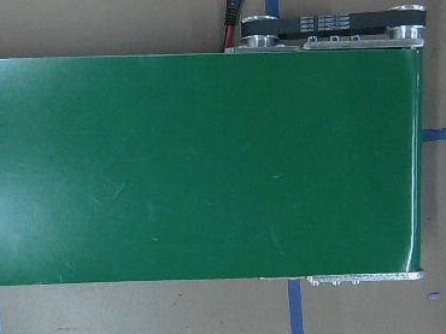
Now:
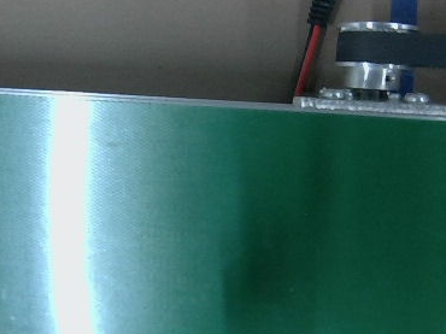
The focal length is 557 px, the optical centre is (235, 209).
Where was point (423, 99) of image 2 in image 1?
[283, 45]
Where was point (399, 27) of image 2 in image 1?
[270, 17]
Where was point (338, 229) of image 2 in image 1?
[253, 109]
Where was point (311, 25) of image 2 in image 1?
[226, 26]
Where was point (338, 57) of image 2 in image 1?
[242, 35]
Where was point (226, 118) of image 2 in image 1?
[195, 61]
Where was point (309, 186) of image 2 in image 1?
[237, 90]
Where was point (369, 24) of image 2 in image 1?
[256, 17]
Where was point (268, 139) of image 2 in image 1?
[216, 69]
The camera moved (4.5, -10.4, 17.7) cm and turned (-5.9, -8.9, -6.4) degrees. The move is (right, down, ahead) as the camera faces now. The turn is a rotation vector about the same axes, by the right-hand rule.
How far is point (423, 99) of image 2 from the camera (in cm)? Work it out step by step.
Same point in image 1: (283, 45)
Lens distortion: small
With the camera's turn undone = (283, 45) rotated by (5.9, 8.9, 6.4) degrees = (398, -13)
Parallax in y = -13 - 99 = -112 px
Pixels from centre = -13 - 209 = -222 px
Depth = (focal length * move down - pixels from centre * move ahead) / parallax = (557 * (-10.4) - (-222) * 17.7) / (-112) = (-5792.8 - (-3929.4)) / (-112) = -1863.4 / (-112) = 16.6 cm
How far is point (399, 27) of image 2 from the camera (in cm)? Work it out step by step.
Same point in image 1: (270, 17)
Lens distortion: small
With the camera's turn undone = (270, 17) rotated by (5.9, 8.9, 6.4) degrees = (388, -45)
Parallax in y = -45 - 27 = -72 px
Pixels from centre = -45 - 209 = -254 px
Depth = (focal length * move down - pixels from centre * move ahead) / parallax = (557 * (-10.4) - (-254) * 17.7) / (-72) = (-5792.8 - (-4495.8)) / (-72) = -1297 / (-72) = 18.0 cm
